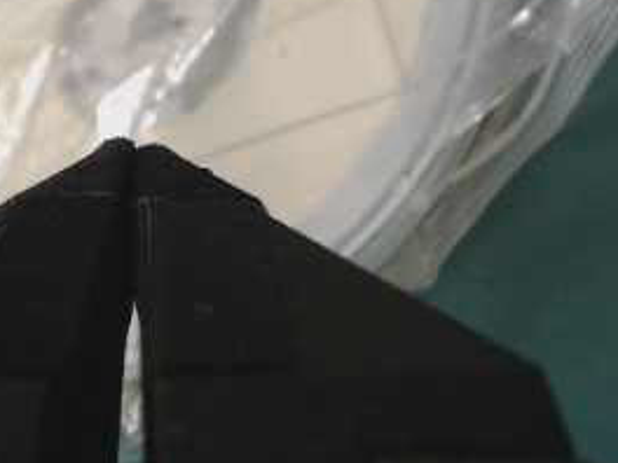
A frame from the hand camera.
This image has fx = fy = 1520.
Camera-to-point at (x=476, y=68) range? Answer in centimetres.
approx. 32.5 cm
What's the depth to the point at (x=43, y=29)? Answer in centimetres.
approx. 38.7 cm
How far is the point at (x=410, y=337) from where the picture was taken? Answer in centimetres.
approx. 9.4 cm
